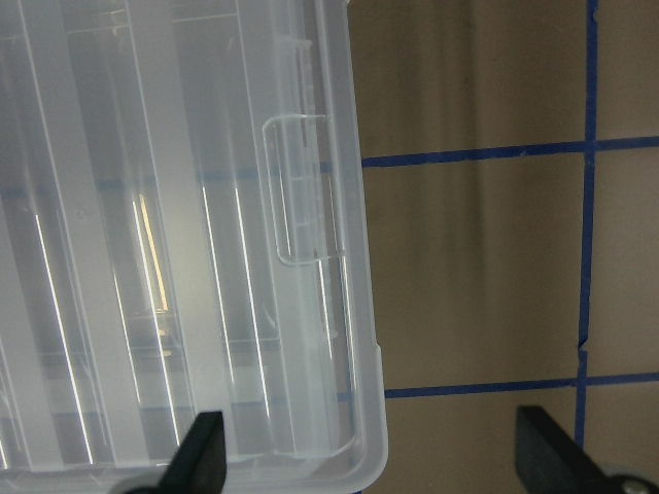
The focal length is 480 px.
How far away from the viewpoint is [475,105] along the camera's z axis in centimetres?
43.6

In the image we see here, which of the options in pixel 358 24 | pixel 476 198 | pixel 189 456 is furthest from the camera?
pixel 476 198

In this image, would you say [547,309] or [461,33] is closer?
[461,33]

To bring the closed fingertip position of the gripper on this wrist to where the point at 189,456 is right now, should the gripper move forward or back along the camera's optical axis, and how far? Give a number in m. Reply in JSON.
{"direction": "back", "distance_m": 0.042}

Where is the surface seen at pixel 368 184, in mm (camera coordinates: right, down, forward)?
(34, -59, 452)

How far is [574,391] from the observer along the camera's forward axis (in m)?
0.492

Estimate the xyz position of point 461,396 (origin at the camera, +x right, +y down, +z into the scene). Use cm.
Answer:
(13.5, 15.5, 49.6)

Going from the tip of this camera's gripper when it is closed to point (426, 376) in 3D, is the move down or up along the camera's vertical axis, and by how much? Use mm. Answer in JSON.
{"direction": "down", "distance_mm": 75}

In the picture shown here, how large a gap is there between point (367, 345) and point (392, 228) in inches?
6.97

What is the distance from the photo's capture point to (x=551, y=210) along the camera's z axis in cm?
45.4

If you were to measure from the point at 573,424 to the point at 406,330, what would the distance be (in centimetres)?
20.5

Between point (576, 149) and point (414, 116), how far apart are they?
0.502 feet

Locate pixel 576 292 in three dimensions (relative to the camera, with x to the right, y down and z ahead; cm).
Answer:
(24.0, 4.5, 47.0)

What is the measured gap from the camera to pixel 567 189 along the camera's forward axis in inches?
17.71

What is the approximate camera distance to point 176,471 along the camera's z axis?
4.42 inches

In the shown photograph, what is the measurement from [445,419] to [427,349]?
0.267ft

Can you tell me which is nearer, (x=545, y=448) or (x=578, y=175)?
(x=545, y=448)

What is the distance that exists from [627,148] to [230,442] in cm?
44.6

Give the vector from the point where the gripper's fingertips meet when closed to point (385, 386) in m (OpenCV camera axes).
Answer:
(0.044, 0.087, 0.336)

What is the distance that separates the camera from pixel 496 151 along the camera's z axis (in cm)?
44.4

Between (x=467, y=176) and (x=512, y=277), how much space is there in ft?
0.359

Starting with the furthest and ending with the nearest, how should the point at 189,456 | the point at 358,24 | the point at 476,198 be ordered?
the point at 476,198
the point at 358,24
the point at 189,456

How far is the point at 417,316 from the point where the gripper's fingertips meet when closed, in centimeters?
32.7

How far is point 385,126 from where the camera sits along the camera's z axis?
1.446 feet

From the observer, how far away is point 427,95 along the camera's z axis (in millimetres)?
435

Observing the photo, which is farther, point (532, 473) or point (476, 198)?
point (476, 198)

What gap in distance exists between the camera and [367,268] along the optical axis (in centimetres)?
29.5
